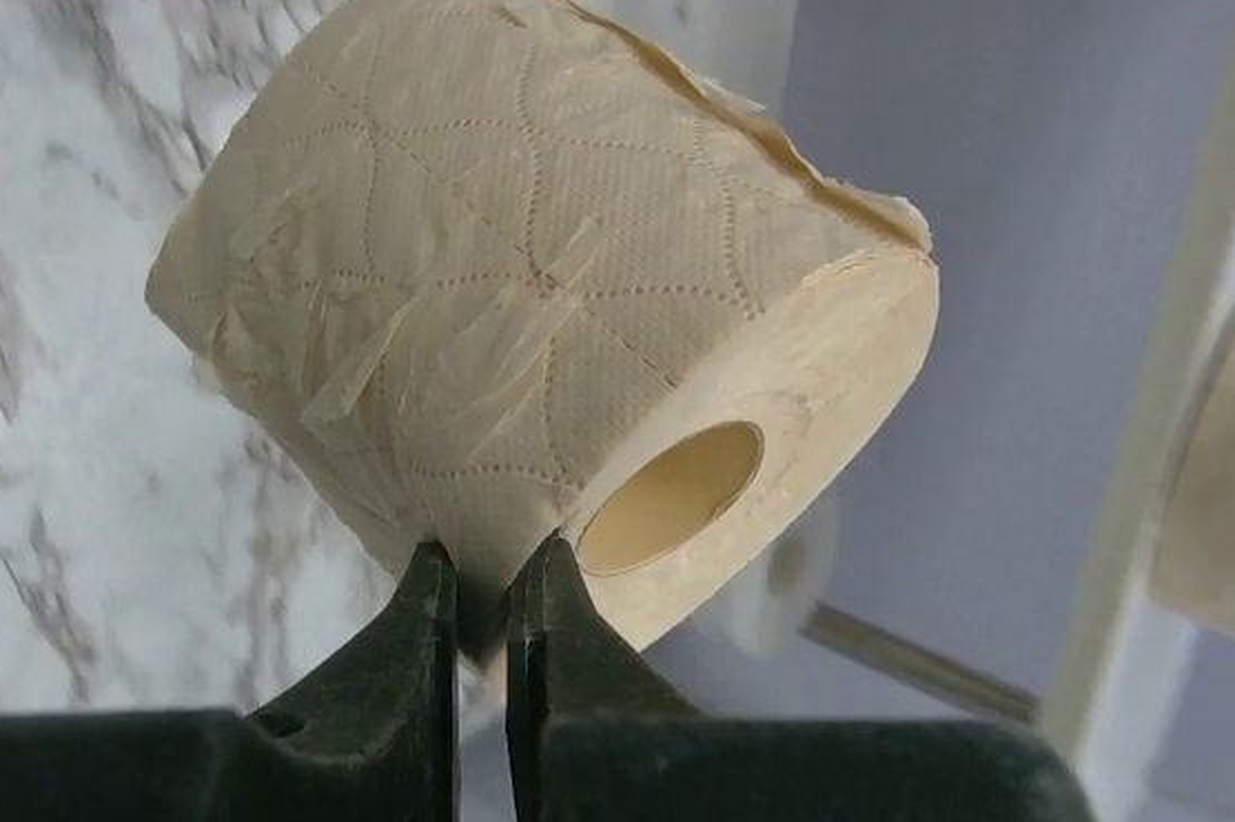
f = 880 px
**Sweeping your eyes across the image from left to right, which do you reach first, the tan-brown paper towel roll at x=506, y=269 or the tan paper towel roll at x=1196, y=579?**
the tan-brown paper towel roll

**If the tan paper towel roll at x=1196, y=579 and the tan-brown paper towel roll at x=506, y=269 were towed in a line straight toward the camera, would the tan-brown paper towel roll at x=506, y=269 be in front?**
yes

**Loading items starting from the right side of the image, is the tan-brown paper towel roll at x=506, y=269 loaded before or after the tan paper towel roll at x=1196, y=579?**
after

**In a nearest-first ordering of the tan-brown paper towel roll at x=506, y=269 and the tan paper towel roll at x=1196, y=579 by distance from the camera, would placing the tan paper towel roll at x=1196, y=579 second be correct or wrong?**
correct

